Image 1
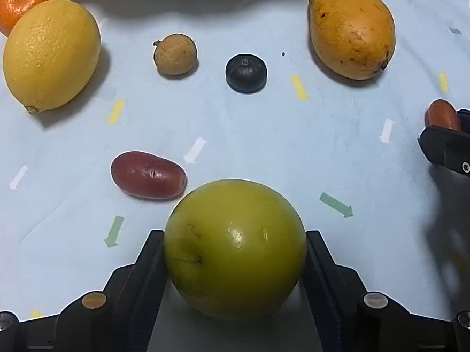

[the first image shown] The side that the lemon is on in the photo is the left.
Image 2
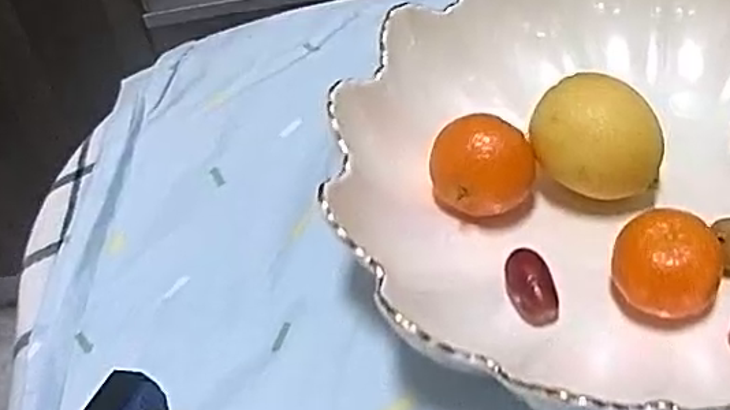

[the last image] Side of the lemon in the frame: right.
